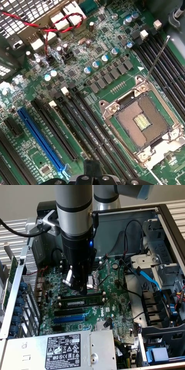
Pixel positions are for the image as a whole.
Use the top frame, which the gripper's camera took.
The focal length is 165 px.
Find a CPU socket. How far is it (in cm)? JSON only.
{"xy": [144, 121], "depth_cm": 20.9}
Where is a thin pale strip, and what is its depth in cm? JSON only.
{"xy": [70, 132], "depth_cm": 20.4}
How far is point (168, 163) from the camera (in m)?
0.21
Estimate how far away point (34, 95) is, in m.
0.21
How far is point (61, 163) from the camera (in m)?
0.20
